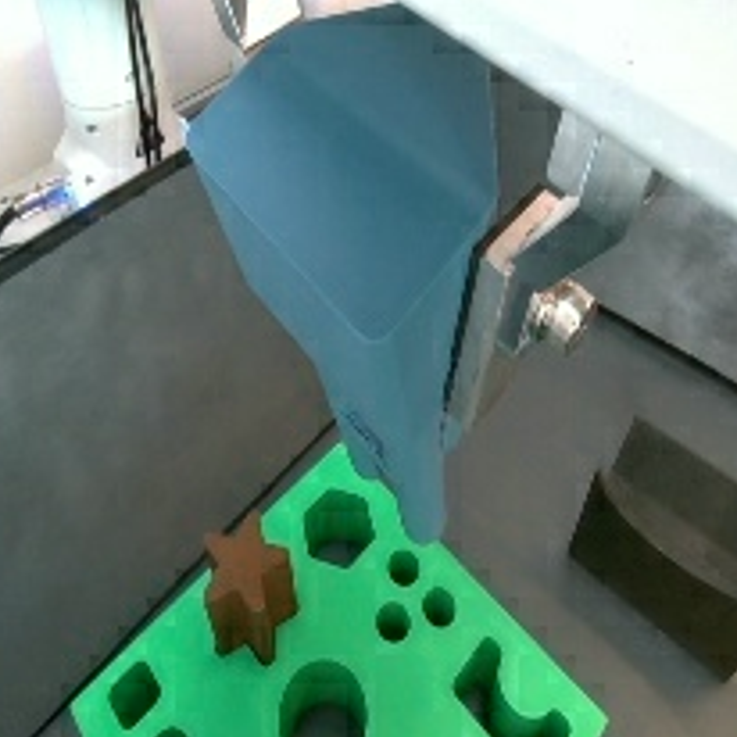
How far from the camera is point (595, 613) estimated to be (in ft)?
1.378

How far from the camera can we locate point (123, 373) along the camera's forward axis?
41.5cm

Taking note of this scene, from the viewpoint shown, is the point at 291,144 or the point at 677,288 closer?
the point at 291,144

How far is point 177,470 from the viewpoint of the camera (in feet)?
1.415

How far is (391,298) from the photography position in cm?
11.4

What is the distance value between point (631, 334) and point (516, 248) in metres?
0.535

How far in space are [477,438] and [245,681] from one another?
0.267m

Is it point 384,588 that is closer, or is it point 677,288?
point 384,588

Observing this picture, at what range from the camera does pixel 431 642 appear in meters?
0.353

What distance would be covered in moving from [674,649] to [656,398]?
0.197 metres

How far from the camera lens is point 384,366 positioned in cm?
12.1

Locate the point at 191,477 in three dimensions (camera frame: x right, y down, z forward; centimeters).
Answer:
(-14.1, 6.5, 43.7)

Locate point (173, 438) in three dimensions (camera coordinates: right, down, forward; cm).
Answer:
(-15.4, 4.1, 43.2)

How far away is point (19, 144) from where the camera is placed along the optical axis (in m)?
0.781

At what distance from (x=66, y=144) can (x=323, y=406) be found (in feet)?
1.244

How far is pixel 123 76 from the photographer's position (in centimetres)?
54.2

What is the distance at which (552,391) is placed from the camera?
21.58 inches

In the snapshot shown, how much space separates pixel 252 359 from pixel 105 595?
180mm

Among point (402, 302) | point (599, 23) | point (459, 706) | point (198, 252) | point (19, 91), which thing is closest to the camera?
point (599, 23)

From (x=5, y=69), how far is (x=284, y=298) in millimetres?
813

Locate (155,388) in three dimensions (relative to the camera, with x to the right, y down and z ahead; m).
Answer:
(-0.166, 0.012, 0.427)

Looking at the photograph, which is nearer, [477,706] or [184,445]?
[477,706]

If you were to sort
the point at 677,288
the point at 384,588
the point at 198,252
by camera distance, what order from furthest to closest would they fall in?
the point at 677,288
the point at 198,252
the point at 384,588
